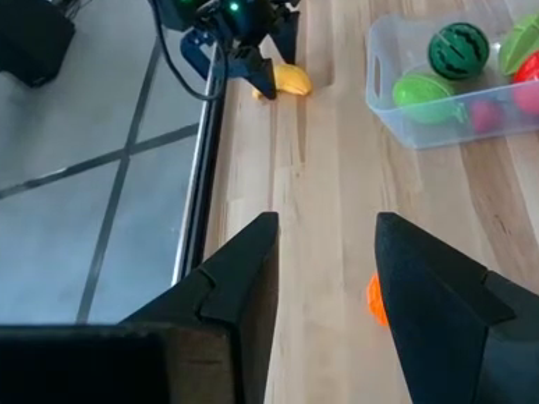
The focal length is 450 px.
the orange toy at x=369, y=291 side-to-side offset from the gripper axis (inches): right: 2.3
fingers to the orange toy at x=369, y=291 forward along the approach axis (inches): 9.9
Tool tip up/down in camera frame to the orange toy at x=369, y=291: down
